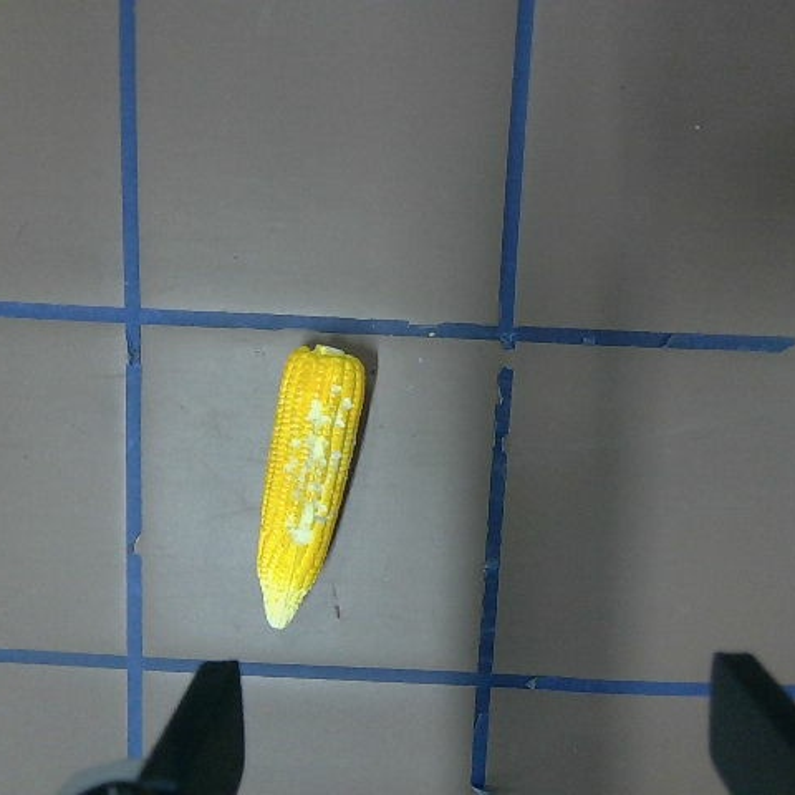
> Which direction, up or down in its own view, must the hand go to point right at the corn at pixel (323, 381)? Use a full sentence.
In this camera frame, the fingers aim at the corn once they move up.
> To center the gripper on the corn, go left or right? Use a full sentence.
To grasp the corn, the jaws have to slide left.
